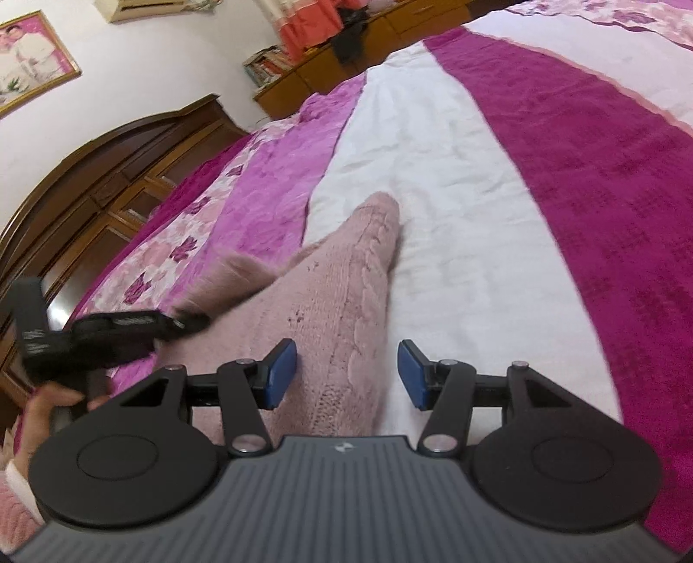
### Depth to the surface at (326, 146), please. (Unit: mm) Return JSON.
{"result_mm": 679}

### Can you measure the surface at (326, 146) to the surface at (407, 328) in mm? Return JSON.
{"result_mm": 570}

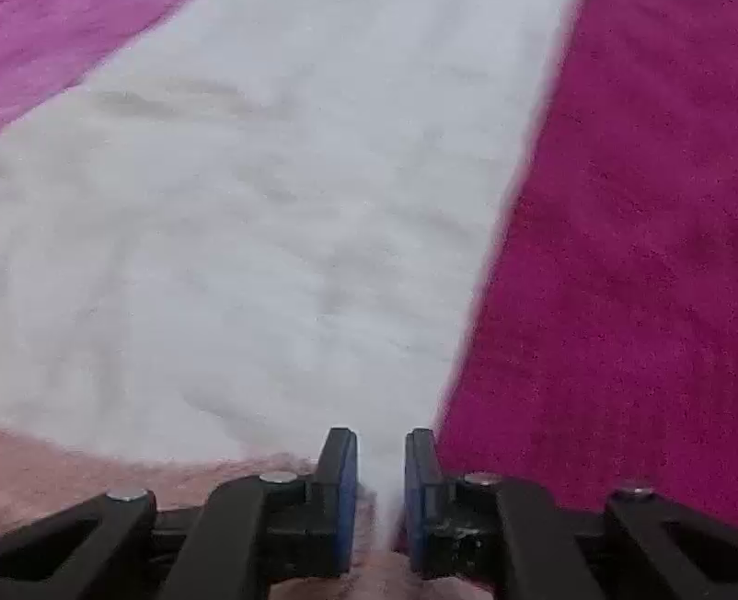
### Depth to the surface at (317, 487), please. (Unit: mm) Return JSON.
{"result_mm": 104}

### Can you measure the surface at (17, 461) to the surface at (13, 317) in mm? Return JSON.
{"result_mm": 95}

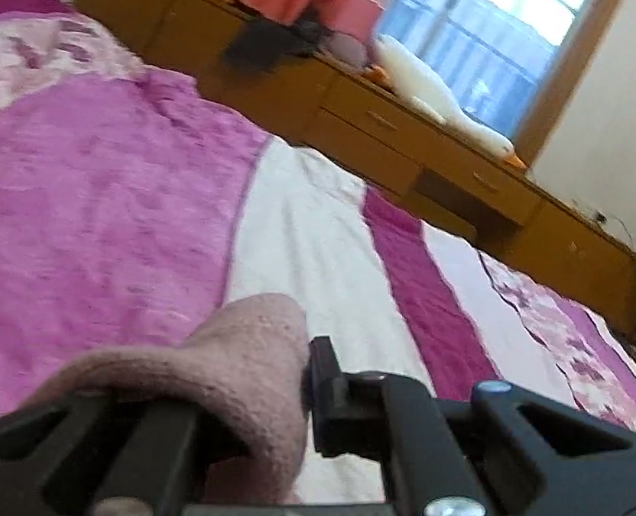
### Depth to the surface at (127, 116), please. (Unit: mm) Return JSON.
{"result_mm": 988}

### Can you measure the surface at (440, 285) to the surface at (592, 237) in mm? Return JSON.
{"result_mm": 1754}

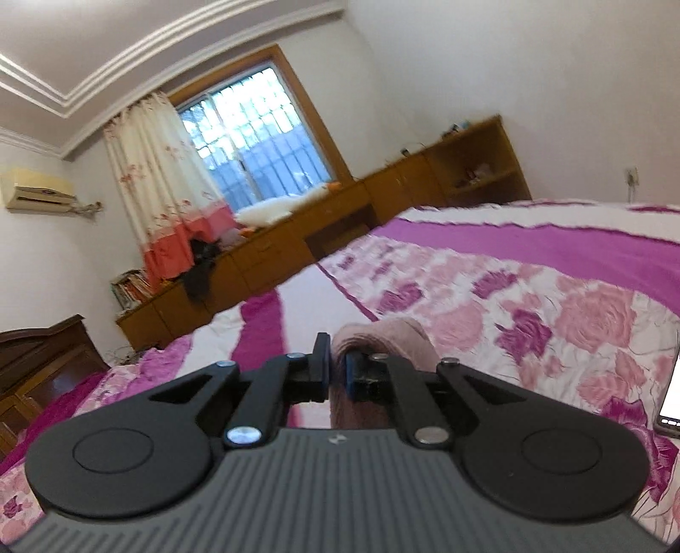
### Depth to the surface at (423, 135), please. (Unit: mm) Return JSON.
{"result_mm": 2547}

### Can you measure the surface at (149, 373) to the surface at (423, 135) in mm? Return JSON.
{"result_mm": 2632}

